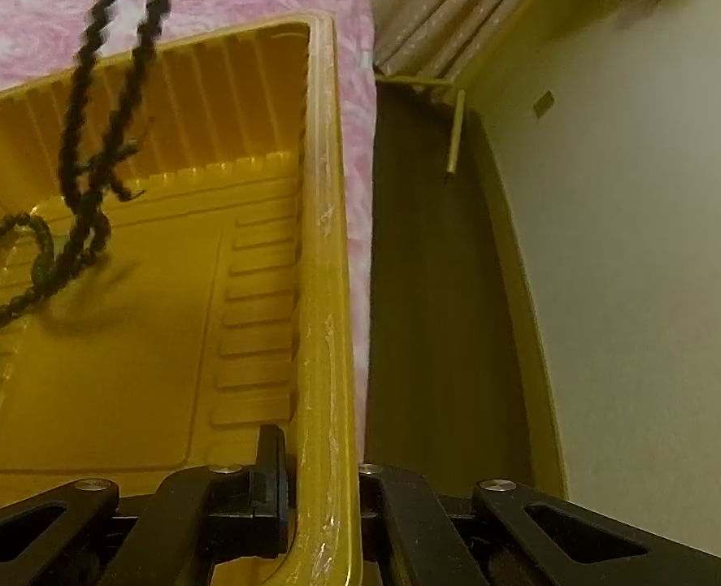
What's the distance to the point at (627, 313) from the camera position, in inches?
49.4 in
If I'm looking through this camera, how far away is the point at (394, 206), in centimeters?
163.9 cm
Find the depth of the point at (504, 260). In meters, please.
1.733 m
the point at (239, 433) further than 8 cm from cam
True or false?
true
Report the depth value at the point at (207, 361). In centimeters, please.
20.1 cm
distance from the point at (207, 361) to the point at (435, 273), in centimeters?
137.5 cm
